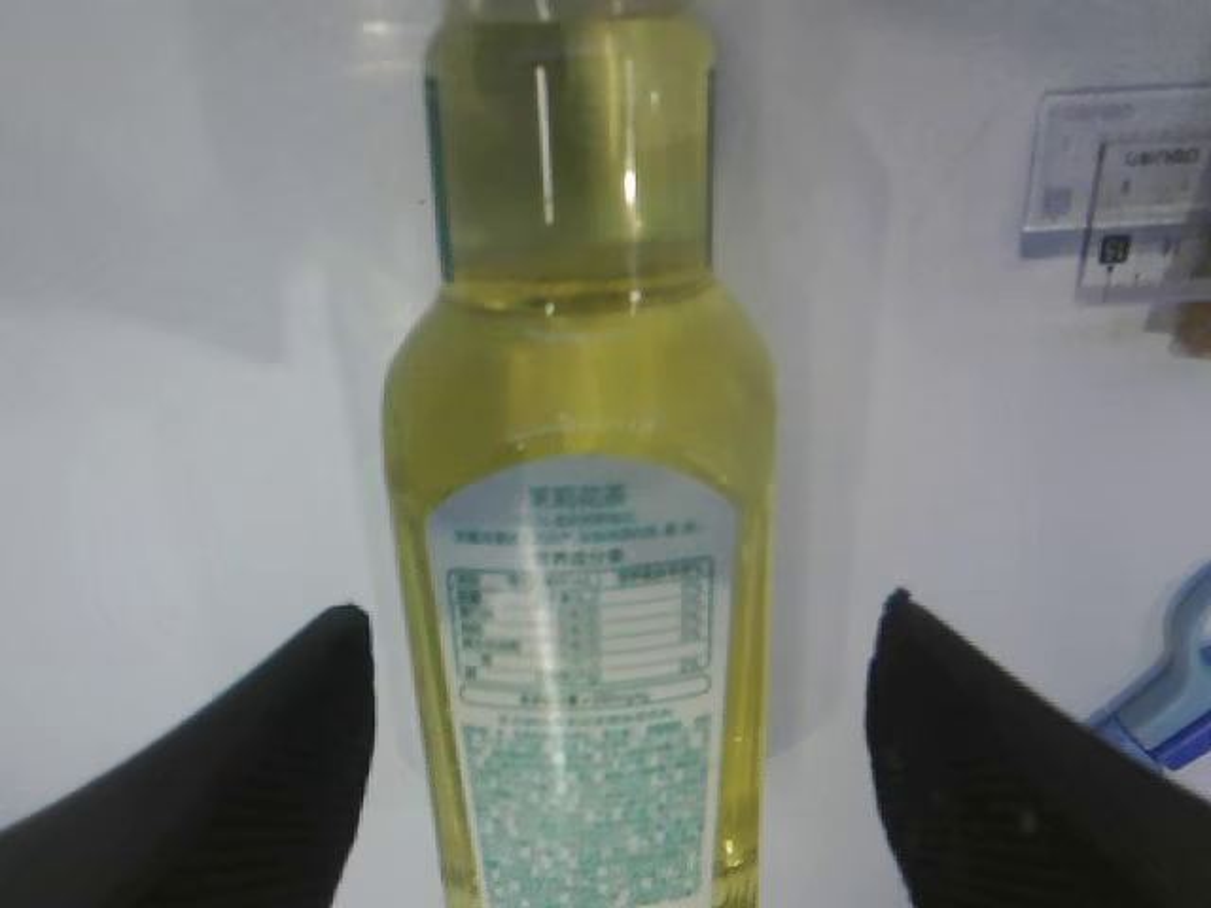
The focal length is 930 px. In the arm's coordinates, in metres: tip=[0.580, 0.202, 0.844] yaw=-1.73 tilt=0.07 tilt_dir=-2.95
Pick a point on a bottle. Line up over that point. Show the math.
Bottle: pixel (578, 411)
Going straight down, the gripper lands at: (621, 618)
Offset right in the picture ≈ -0.006 m
Offset up in the picture ≈ 0.030 m
Picture right, in the arm's axes = (cos(yaw), sin(yaw)) = (cos(-1.73), sin(-1.73)) = (-0.159, -0.987)
Picture up, in the arm's axes = (-sin(yaw), cos(yaw)) = (0.987, -0.159)
Move = offset right × picture right + offset up × picture up = -0.006 × (-0.159, -0.987) + 0.030 × (0.987, -0.159) = (0.031, 0.001) m
Goal = tip + move = (0.580, 0.202) + (0.031, 0.001) = (0.611, 0.203) m
Length of the move = √(0.031² + 0.001²) = 0.031 m
Lined up before moving (within 0.02 m)? 0.031 ≥ 0.02, so no
